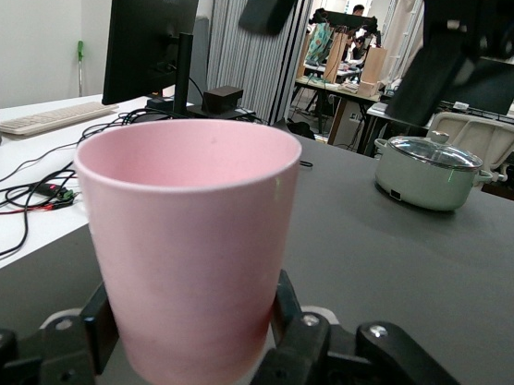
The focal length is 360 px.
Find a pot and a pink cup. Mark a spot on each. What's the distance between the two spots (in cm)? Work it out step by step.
Pot: pixel (424, 172), depth ≈ 90.2 cm
Pink cup: pixel (188, 198), depth ≈ 8.5 cm
Difference across the image ≈ 52.4 cm
Depth difference = 90.2 - 8.5 = 81.7 cm
Total distance = sqrt(difference across the image^2 + depth difference^2) = sqrt(52.4^2 + 81.7^2) = 97.1 cm
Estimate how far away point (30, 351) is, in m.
0.107
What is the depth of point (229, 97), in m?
1.351
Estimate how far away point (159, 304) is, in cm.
10.4
